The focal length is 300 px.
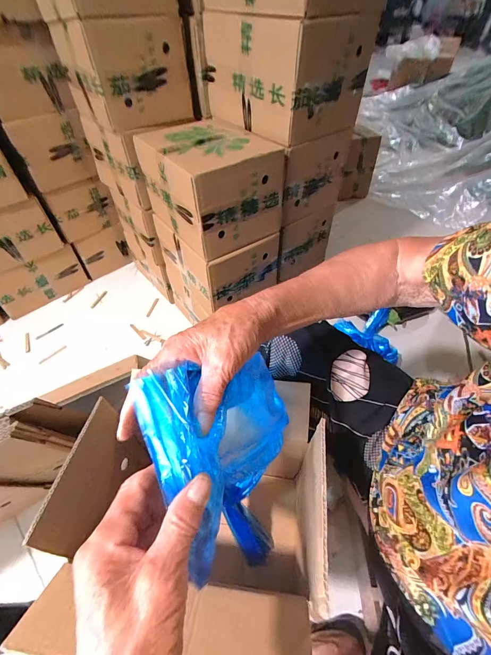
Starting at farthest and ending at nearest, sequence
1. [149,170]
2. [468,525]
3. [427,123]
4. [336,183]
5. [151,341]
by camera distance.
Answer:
[427,123] > [151,341] > [336,183] > [149,170] > [468,525]

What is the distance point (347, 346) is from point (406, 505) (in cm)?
22.8

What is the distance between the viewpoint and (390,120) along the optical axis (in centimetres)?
220.9

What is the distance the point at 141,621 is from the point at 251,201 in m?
0.620

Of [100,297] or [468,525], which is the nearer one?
[468,525]

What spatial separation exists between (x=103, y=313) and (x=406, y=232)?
142.4 centimetres

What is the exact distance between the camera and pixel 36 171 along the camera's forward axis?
844 millimetres

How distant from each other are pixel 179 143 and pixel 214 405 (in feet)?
1.903

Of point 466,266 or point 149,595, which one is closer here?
point 149,595

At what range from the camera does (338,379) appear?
1.507 ft

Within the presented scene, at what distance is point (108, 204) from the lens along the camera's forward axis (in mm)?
1057

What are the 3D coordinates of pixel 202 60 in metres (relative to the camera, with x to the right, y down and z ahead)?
(-0.095, -0.585, 0.648)

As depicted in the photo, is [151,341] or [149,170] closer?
[149,170]

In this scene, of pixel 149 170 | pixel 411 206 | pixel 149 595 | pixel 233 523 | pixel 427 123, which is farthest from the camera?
pixel 427 123

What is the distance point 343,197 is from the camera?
1495 millimetres

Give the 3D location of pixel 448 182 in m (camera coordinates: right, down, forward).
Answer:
(1.121, -0.799, 1.630)

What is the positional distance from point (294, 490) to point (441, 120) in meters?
2.636

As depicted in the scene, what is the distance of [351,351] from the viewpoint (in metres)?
0.458

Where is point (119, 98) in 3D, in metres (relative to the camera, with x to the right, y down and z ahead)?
(-0.270, -0.490, 0.633)

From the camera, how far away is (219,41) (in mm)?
577

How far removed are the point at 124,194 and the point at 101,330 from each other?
17.58 inches

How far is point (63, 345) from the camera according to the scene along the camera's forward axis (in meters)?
0.961

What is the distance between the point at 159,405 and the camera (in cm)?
22.6
